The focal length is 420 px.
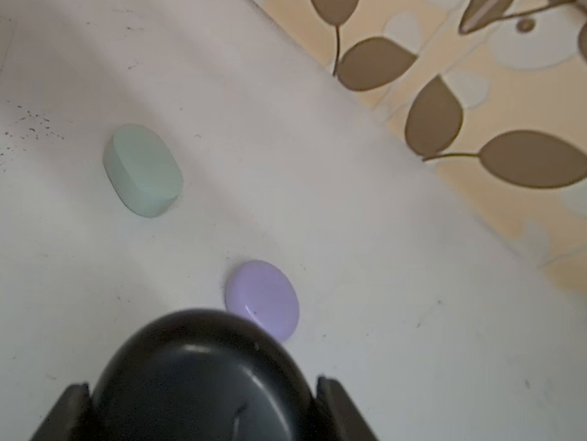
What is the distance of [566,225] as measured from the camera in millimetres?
624

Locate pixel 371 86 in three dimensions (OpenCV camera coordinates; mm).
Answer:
(105, -180, 621)

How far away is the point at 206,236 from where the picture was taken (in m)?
0.29

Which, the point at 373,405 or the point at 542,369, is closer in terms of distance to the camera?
the point at 373,405

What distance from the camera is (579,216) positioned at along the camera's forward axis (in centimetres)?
61.5

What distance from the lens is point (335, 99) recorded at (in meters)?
0.56

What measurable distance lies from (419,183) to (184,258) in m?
0.38

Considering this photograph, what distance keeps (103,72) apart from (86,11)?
0.08m

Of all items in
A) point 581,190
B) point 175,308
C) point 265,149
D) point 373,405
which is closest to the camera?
point 175,308

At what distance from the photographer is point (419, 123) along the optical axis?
624 millimetres

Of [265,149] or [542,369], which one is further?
[542,369]

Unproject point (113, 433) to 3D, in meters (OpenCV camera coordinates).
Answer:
(-0.035, 0.038, 0.080)

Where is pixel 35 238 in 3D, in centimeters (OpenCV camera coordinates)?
(-13.8, 1.0, 20.7)

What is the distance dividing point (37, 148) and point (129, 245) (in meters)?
0.08

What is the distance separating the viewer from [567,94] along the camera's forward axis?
0.56m

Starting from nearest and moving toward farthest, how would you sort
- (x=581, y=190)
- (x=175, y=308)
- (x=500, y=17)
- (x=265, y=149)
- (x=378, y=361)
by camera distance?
(x=175, y=308)
(x=378, y=361)
(x=265, y=149)
(x=500, y=17)
(x=581, y=190)

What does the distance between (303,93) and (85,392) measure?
0.47 meters

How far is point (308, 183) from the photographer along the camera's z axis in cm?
40.7

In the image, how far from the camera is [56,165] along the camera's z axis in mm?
237

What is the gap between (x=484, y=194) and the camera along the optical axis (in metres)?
0.64

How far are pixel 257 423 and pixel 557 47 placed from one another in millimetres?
588

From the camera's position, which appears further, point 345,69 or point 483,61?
point 345,69

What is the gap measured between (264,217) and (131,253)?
12.4cm
